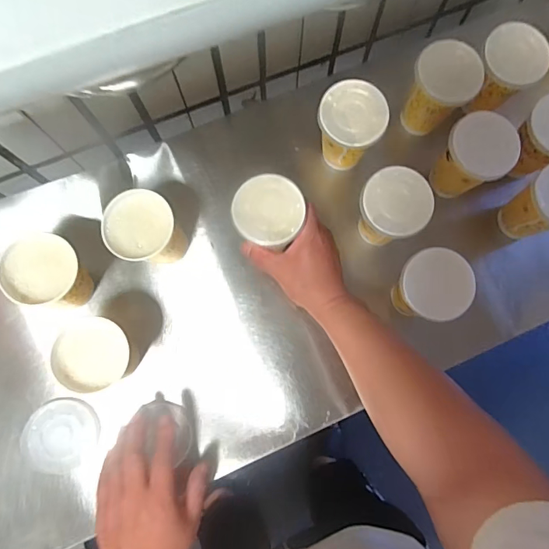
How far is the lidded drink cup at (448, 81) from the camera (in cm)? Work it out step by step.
Endpoints: (433, 42), (432, 131)
Actual size ≈ 11.2 cm
Size in pixels = √((433 − 432)² + (131 − 42)²) = 89 px
Focal length ≈ 440 px
Distance = focal length × actual size / size in pixels = 440 × 11.2 / 89 = 55.4 cm
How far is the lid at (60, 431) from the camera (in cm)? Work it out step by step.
Endpoints: (21, 436), (99, 436)
Actual size ≈ 9.1 cm
Size in pixels = 99 − 21 = 78 px
Distance = focal length × actual size / size in pixels = 440 × 9.1 / 78 = 51.3 cm
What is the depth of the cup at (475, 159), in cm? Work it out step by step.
Endpoints: (435, 162), (517, 161)
Actual size ≈ 10.1 cm
Size in pixels = √((517 − 435)² + (162 − 161)²) = 82 px
Distance = focal length × actual size / size in pixels = 440 × 10.1 / 82 = 54.2 cm
